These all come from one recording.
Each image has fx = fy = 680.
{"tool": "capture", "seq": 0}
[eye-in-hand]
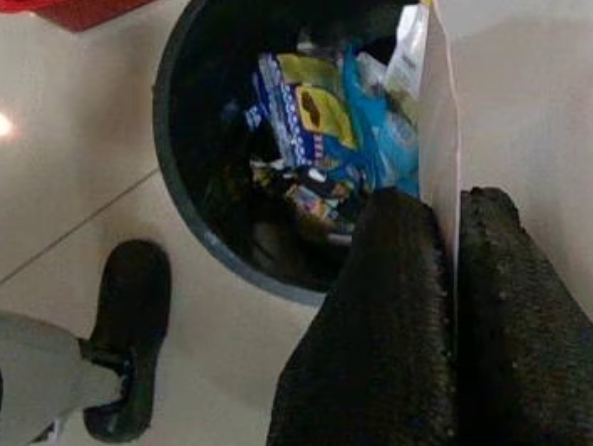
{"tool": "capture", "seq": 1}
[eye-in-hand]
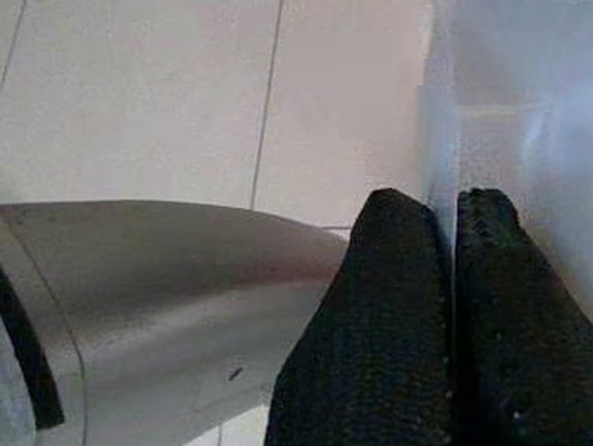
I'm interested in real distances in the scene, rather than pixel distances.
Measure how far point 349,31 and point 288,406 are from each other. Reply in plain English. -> The 3D distance between point 349,31 and point 288,406 comes to 82.3 centimeters.
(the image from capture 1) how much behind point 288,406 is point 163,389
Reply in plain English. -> Seen from the camera, point 163,389 lies further off than point 288,406 by about 16.3 centimeters.
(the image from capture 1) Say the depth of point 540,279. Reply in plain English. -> The estimated depth of point 540,279 from the camera is 6.9 centimeters.
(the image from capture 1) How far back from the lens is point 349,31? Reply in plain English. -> From where the picture was taken, point 349,31 is about 84.1 centimeters away.
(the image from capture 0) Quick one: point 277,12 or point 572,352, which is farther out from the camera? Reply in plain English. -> Seen from the camera, of point 572,352 and point 277,12 the further one is point 277,12.
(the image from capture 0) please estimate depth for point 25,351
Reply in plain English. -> Point 25,351 appears at a camera distance of 45.4 centimeters.
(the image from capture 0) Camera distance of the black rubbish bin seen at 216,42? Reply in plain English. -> The distance from the camera to the black rubbish bin seen at 216,42 comes out to 48.0 centimeters.
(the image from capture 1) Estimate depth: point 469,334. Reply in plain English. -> Looking through the camera, point 469,334 is about 6.7 centimeters away.
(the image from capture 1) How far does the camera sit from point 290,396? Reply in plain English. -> The range from the camera to point 290,396 is 6.3 centimeters.
